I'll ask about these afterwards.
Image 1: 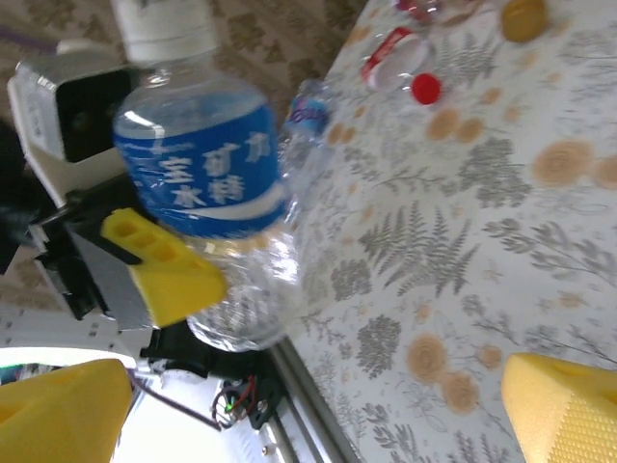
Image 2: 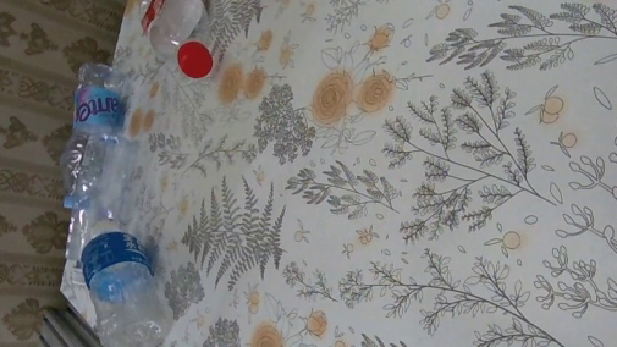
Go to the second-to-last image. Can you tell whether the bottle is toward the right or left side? left
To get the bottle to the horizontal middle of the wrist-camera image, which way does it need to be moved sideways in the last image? right
